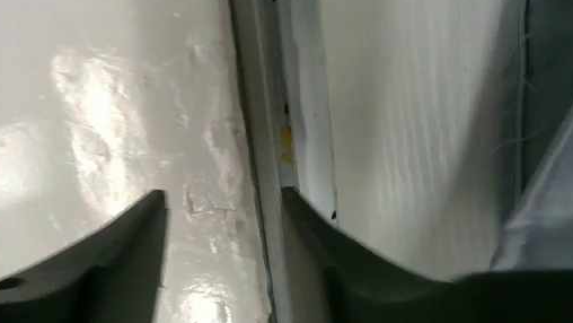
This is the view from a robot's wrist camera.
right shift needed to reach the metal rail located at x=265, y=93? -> Yes.
